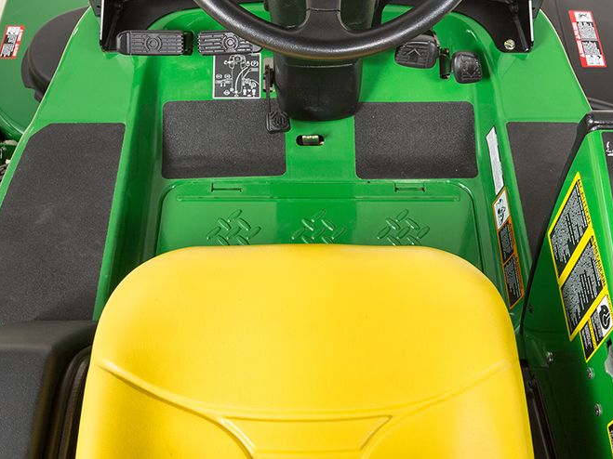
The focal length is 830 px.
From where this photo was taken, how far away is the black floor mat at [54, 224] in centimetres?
166 cm

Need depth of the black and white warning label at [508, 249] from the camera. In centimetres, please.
170 cm

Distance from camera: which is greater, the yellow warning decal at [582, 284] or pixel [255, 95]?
pixel [255, 95]

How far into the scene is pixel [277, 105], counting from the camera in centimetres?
190 cm

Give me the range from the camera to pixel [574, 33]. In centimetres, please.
215 cm

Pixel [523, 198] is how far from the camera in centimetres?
169 cm

